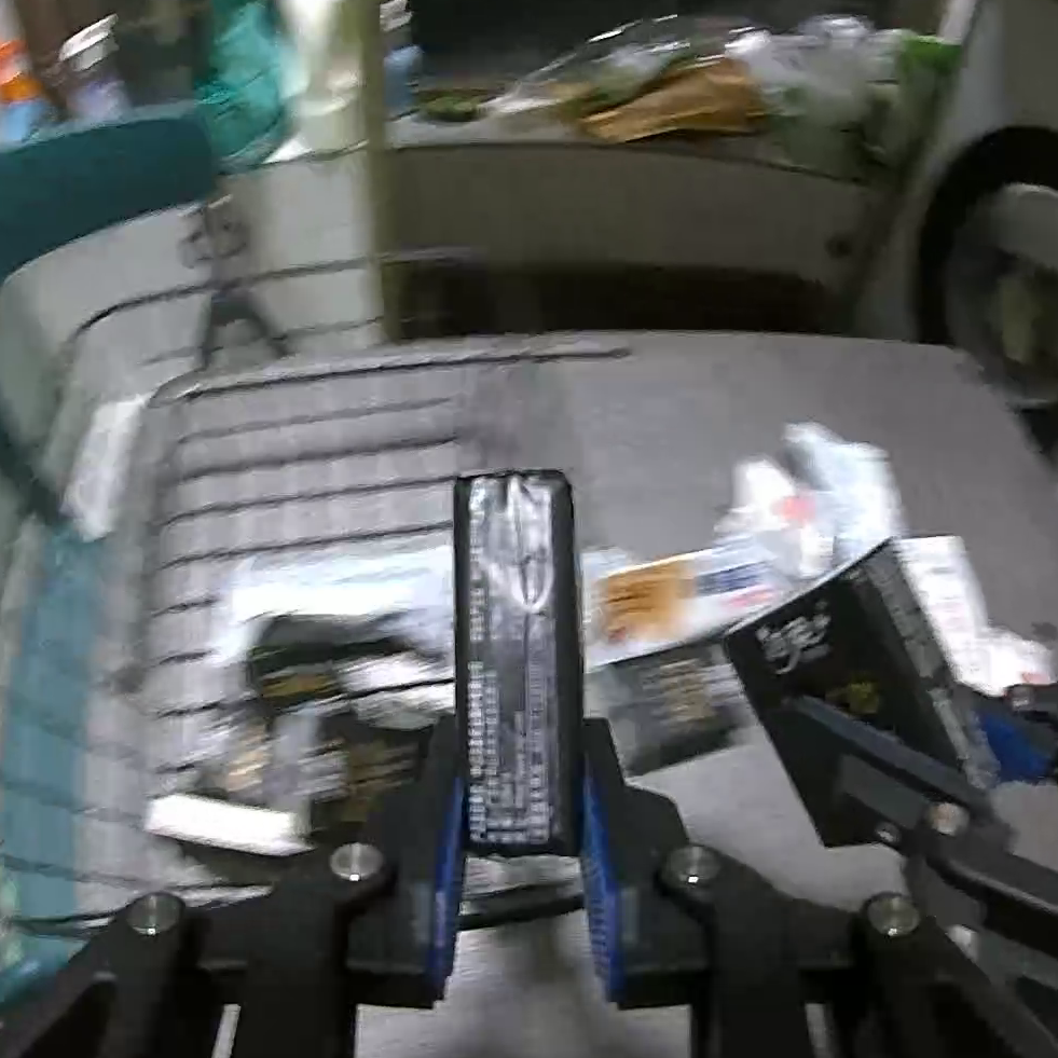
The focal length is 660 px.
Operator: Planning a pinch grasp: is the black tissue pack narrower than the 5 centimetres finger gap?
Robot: yes
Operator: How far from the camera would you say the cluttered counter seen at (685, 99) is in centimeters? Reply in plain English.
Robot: Looks like 78.7 centimetres.
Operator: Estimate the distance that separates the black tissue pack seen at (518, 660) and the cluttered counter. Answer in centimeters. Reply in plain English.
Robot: It comes to 100.1 centimetres.
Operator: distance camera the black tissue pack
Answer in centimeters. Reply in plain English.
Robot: The camera is 11.5 centimetres from the black tissue pack.
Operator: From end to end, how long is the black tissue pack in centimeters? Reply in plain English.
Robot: 7.1 centimetres or so.
